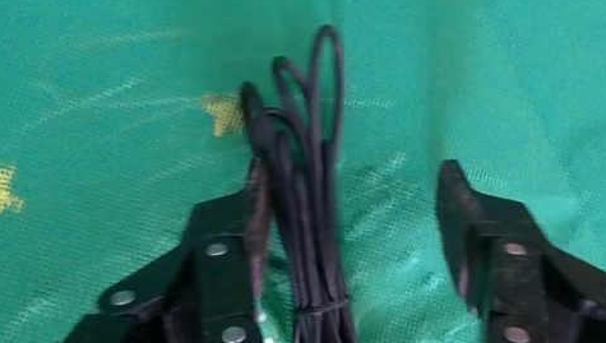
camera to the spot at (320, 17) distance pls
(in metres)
0.180 metres.
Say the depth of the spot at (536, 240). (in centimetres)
11.8 centimetres.
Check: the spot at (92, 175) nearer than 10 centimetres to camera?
No.
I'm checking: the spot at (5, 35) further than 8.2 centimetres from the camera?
Yes.
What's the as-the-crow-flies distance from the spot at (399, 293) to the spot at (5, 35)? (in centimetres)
13.9 centimetres.
